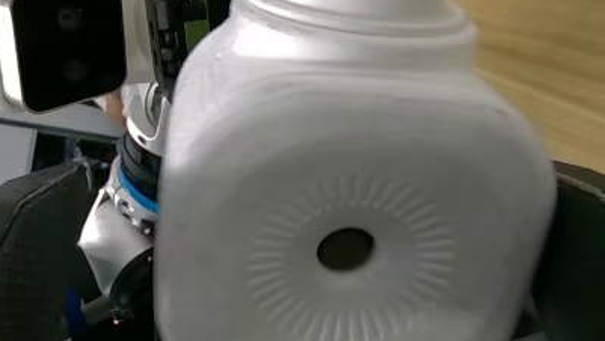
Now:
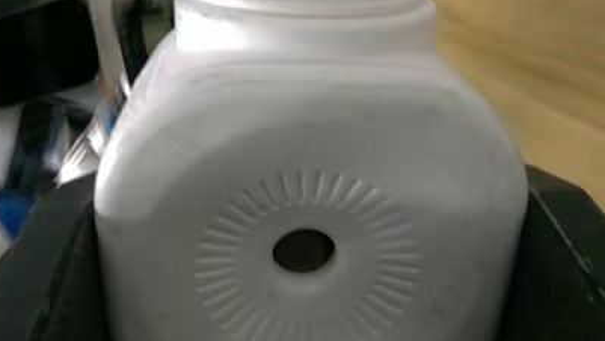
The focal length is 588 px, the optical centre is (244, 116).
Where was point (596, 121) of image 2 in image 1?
[560, 90]
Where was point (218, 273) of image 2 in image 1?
moved
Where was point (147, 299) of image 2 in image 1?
moved
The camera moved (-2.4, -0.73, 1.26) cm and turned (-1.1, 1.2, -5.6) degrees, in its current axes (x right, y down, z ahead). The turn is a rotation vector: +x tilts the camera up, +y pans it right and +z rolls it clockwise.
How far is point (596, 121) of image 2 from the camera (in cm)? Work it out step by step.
In image 1: (560, 90)
Lens distortion: small
Corrected for the turn = (560, 90) rotated by (1.1, -1.2, 5.6) degrees = (546, 109)
Parallax in x = 546 - 596 = -50 px
Pixels from centre = 546 - 244 = 302 px
Depth = (focal length * move right - pixels from centre * move ahead) / parallax = (588 * (-2.4) - 302 * 1.26) / (-50) = (-1411.2 - 380.52) / (-50) = -1791.72 / (-50) = 35.8 cm
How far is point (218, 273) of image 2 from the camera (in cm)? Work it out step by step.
In image 1: it moved, so can't triangulate
Depth by eye ~ 7.8 cm
